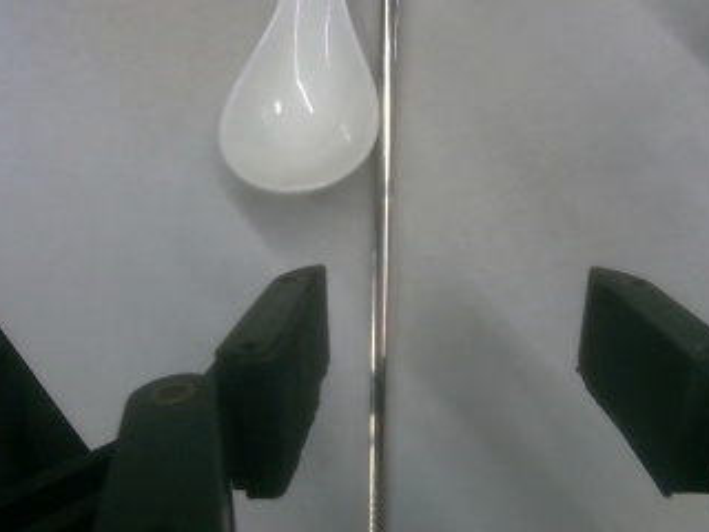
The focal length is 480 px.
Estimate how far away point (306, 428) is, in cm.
8.4
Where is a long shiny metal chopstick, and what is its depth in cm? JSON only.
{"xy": [384, 282], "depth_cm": 14.2}
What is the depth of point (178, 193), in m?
0.143
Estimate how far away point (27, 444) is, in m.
0.132
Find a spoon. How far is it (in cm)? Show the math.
Location: (300, 123)
Edge pixels: (229, 96), (375, 96)
Size in the image = 375 - 229 = 146 px
Physical size ≈ 4.1 cm
Depth = focal length * physical size / size in the image = 480 * 4.1 / 146 = 13.5 cm
